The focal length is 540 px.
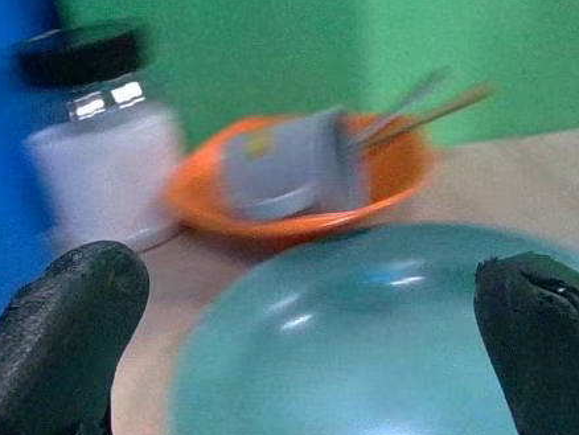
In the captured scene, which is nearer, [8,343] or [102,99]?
[8,343]

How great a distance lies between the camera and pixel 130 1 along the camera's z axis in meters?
0.437

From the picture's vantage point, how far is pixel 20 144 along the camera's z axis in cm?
40.3

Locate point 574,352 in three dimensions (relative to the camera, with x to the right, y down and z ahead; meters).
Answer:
(0.038, 0.018, 0.073)

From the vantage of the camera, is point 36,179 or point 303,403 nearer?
point 303,403

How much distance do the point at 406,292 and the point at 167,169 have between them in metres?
0.206

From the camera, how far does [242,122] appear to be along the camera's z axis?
48.2cm

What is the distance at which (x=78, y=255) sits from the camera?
0.285 feet

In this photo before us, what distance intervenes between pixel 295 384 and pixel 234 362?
3.3cm

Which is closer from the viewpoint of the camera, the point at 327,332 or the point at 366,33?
the point at 327,332

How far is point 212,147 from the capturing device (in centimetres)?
43.4

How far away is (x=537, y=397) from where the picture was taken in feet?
0.267

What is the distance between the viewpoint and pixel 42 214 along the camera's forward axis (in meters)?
0.421

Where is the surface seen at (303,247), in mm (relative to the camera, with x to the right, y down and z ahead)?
(9, 19, 344)

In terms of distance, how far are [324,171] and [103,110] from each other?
164 millimetres

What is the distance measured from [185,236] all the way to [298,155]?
0.462 ft

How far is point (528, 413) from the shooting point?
3.30 inches

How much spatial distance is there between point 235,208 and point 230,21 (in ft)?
0.604

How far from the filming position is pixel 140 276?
0.098 meters

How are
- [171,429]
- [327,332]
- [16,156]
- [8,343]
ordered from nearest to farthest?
[8,343] → [171,429] → [327,332] → [16,156]

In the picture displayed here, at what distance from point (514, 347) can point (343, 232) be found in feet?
0.863

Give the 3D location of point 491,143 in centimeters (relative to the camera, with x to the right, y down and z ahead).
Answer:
(19.2, -7.0, 52.6)

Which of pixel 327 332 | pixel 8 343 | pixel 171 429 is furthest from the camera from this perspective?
pixel 327 332
